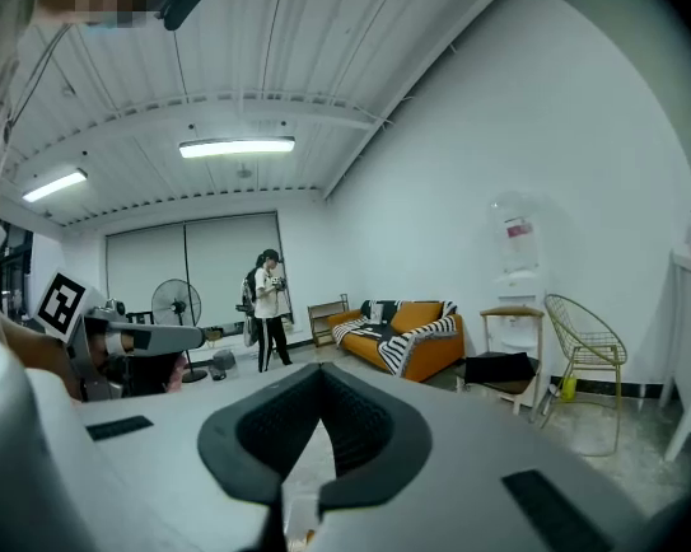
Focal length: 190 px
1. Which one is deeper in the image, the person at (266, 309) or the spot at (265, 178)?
The more distant is the spot at (265, 178).
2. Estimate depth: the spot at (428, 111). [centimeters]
The depth is 142.6 cm.
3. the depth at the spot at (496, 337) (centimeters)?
Its depth is about 117.8 cm.
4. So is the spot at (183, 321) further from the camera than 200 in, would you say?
Nope
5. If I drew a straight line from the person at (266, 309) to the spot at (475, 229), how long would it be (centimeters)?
Approximately 220.8 cm.
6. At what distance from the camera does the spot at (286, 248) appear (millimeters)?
3296 mm or so.
